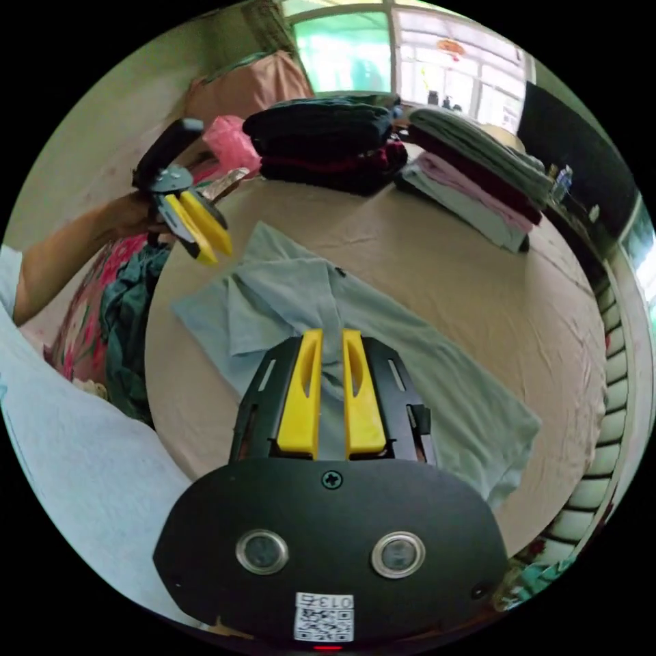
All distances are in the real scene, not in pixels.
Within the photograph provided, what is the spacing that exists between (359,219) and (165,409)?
1.721 ft

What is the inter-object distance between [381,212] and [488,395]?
40.4 cm

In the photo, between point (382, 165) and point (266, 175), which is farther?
point (266, 175)

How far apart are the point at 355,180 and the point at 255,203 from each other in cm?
26.6

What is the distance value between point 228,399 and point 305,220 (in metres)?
0.372

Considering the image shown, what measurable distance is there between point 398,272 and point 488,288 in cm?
18.1

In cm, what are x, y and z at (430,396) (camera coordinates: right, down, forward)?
(13.3, 8.3, 22.3)

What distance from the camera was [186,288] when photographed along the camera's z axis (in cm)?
33.5

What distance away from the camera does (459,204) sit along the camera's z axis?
1.052ft

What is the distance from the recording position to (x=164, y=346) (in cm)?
29.1

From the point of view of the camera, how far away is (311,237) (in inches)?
13.58

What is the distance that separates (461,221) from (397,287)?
0.946ft

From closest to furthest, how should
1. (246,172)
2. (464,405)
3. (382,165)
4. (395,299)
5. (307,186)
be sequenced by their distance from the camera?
(464,405)
(395,299)
(382,165)
(307,186)
(246,172)

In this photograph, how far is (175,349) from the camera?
11.22 inches

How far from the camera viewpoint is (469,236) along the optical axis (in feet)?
1.060

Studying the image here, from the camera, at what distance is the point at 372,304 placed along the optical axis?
0.278 meters

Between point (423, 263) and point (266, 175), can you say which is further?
point (266, 175)

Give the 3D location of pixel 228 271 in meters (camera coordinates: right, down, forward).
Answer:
(-0.198, -0.121, 0.334)

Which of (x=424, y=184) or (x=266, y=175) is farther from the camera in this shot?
(x=266, y=175)

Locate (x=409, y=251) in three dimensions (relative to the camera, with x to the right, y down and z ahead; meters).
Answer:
(0.148, -0.151, 0.314)

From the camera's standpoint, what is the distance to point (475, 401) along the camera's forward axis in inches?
8.31

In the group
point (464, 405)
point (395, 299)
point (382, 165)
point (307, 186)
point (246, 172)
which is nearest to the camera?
point (464, 405)

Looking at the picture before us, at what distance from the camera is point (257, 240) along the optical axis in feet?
1.176
